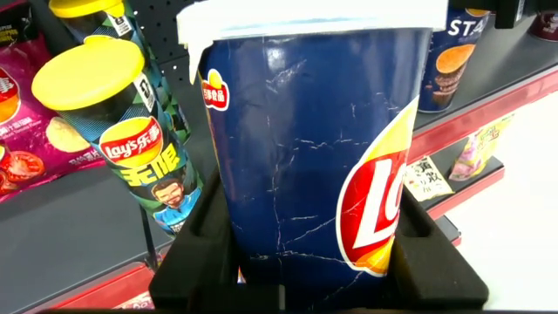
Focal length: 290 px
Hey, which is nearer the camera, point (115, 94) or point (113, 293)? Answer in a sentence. Comparing point (115, 94) and point (113, 293), the smaller distance from the camera belongs to point (115, 94).
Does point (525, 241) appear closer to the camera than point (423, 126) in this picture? No.
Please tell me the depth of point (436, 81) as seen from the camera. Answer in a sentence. From the look of it, point (436, 81) is 15 in from the camera.
